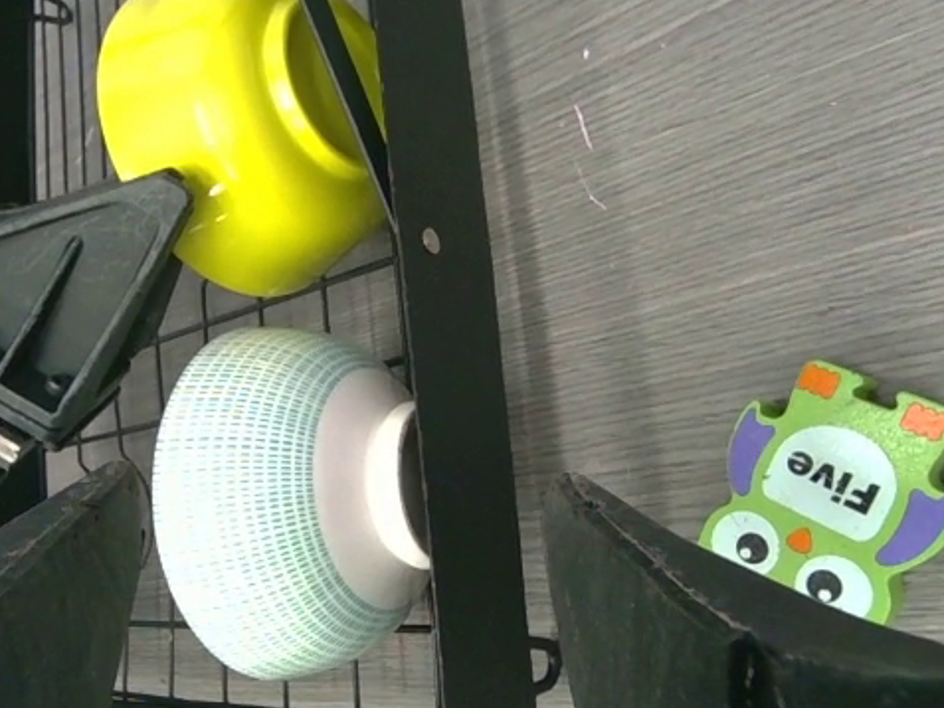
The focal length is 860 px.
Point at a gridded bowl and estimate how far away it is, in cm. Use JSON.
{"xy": [289, 546], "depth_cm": 22.0}
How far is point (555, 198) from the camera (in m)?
0.286
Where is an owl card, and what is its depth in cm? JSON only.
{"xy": [842, 513], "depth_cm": 20.9}
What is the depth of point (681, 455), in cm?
25.5
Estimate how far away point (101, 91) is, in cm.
25.6
